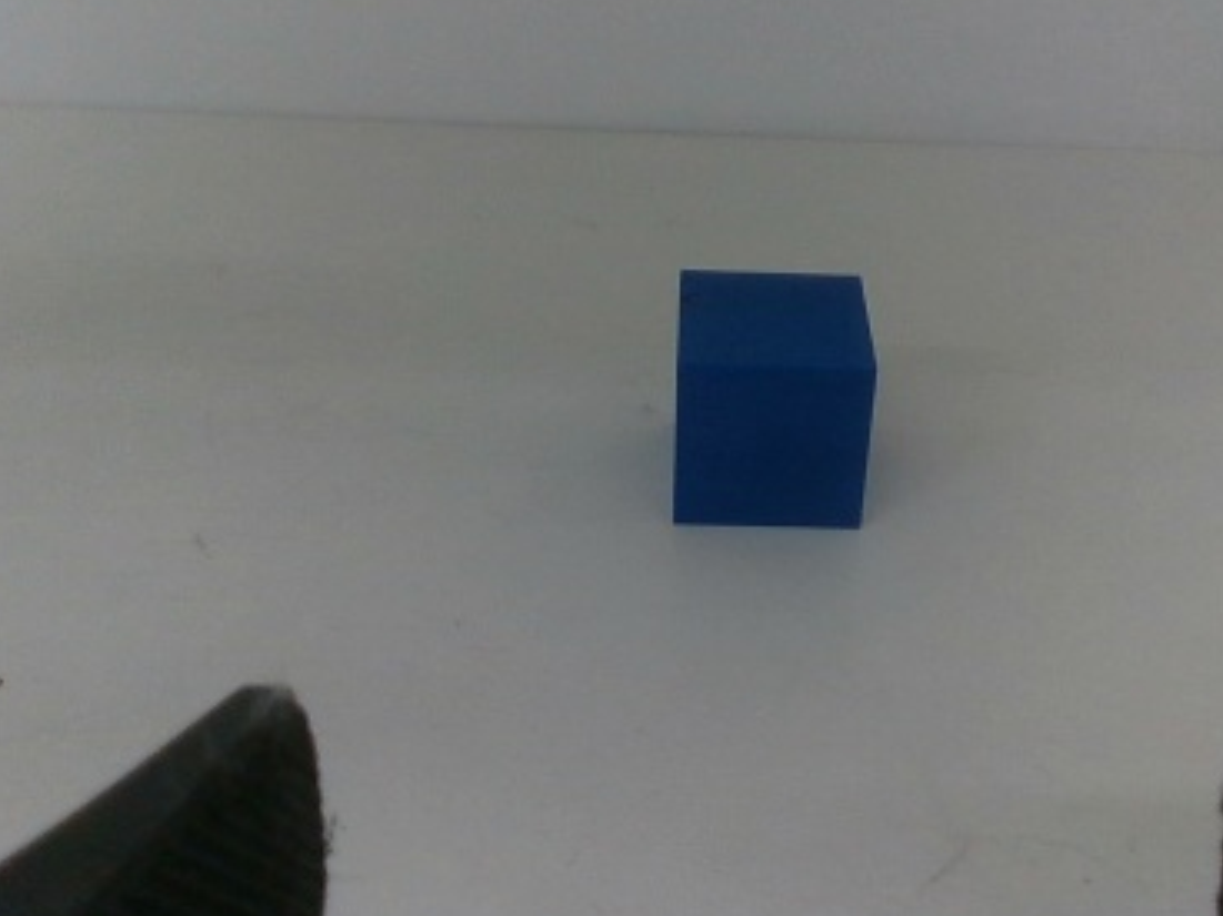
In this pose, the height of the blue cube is 5 cm.
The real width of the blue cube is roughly 5 cm.
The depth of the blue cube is 38 cm.
